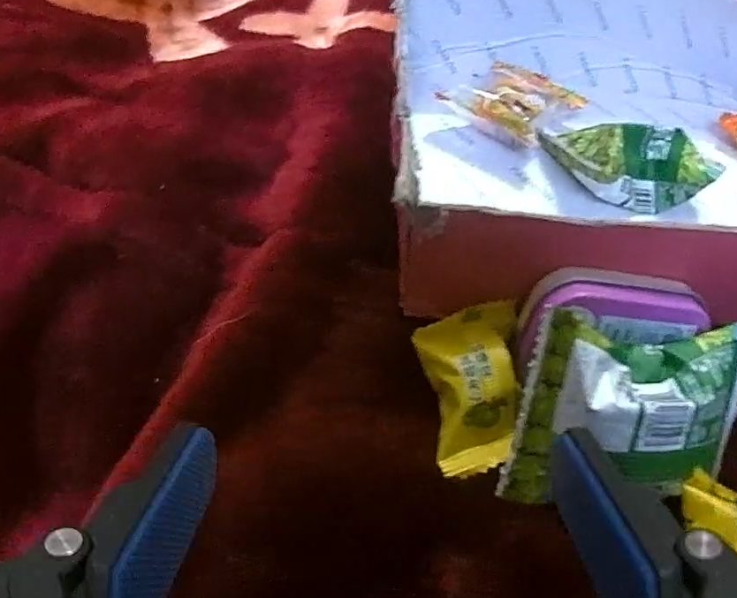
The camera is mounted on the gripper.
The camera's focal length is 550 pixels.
**What depth does the camera see the yellow wrapped candy at (477, 384) at (m)? Just the number.**
0.141

**What depth does the camera see the green-and-white packet at (633, 402) at (m)? Just the number.**
0.119

**What depth does the camera see the point at (479, 571) at (m)? Just the number.**
0.121

**What depth does the camera see the point at (431, 98) at (m)? Just the number.**
0.248

**What depth does the camera see the point at (318, 553) at (m)? Just the number.**
0.120

**What depth does the camera see the point at (599, 156) at (m)? Just the number.**
0.181

**Let me know the depth of the point at (524, 107). (in m) Just the number.**
0.205

**What's the distance to the point at (507, 396) from the camera position (m)? Just the number.**
0.142

